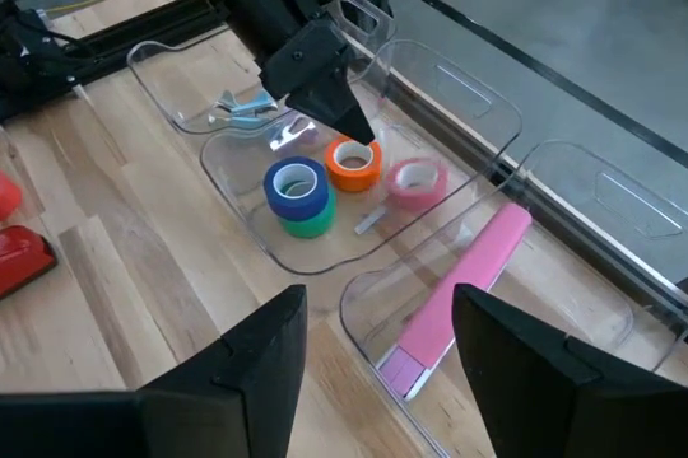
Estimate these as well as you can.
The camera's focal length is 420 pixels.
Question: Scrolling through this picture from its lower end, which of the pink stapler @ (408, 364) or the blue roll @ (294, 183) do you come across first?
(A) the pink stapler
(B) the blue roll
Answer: (A) the pink stapler

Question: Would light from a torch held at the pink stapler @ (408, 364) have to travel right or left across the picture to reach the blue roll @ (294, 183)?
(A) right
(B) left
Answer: (B) left

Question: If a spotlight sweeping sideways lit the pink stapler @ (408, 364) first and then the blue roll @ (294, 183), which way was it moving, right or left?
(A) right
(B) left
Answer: (B) left

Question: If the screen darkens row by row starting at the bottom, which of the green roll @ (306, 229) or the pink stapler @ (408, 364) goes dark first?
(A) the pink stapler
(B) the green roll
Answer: (A) the pink stapler

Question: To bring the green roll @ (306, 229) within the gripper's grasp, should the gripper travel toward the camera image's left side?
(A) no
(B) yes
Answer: (B) yes

